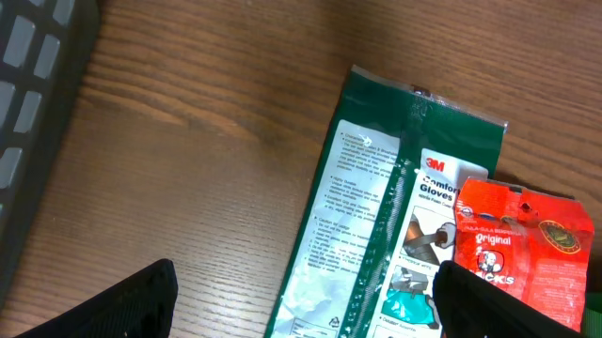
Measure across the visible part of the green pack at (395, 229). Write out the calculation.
True size ≈ 11.5 cm
Edges: (309, 201), (452, 248)
Apparent size = √((452 - 309)² + (248 - 201)²) = 151 px
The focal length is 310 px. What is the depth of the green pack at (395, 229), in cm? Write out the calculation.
Distance = focal length · true size / apparent size = 310 · 11.5 / 151 = 23.6 cm
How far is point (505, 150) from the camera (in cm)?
25.9
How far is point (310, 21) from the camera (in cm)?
25.3
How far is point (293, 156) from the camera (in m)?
0.25
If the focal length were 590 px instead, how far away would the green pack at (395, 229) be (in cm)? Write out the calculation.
Distance = focal length · true size / apparent size = 590 · 11.5 / 151 = 44.9 cm
